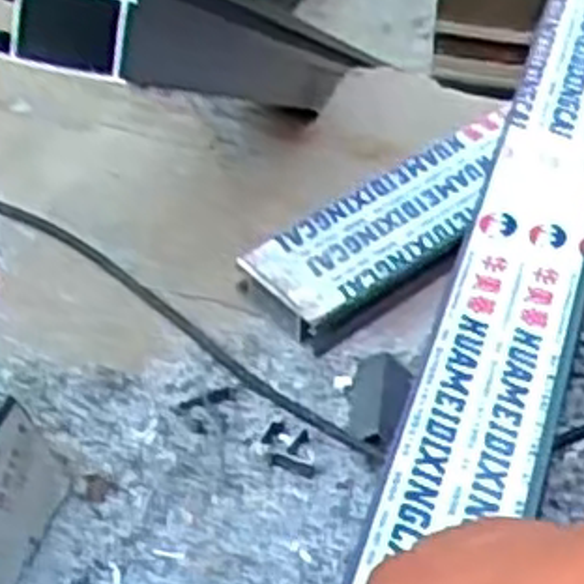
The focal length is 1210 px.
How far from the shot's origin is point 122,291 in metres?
0.809

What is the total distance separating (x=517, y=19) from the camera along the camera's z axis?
103.0 centimetres

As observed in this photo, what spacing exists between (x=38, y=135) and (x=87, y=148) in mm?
37

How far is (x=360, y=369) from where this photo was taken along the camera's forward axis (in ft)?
2.443

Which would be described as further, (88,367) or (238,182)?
(238,182)

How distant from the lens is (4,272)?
830mm

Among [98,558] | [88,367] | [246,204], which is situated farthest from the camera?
[246,204]

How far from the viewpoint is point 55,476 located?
678 mm

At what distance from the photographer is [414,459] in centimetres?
57.4

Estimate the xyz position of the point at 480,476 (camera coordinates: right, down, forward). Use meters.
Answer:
(0.090, 0.088, 0.568)

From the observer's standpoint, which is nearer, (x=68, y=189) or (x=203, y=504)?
(x=203, y=504)

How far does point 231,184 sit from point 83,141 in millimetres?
118

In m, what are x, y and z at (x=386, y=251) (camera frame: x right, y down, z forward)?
(0.062, -0.026, 0.789)

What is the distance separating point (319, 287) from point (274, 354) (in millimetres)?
51

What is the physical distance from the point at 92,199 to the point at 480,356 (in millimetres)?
362

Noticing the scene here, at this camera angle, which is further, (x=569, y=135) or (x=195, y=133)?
(x=195, y=133)

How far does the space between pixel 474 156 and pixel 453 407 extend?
31.2 centimetres

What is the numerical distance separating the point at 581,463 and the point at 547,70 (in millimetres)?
285

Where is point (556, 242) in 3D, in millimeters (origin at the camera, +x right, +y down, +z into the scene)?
(153, -29, 692)

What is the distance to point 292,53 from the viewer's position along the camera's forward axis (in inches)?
37.23

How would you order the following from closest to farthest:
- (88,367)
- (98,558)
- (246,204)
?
(98,558)
(88,367)
(246,204)

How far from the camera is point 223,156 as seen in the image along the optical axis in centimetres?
93.0

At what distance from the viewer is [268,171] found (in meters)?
0.917
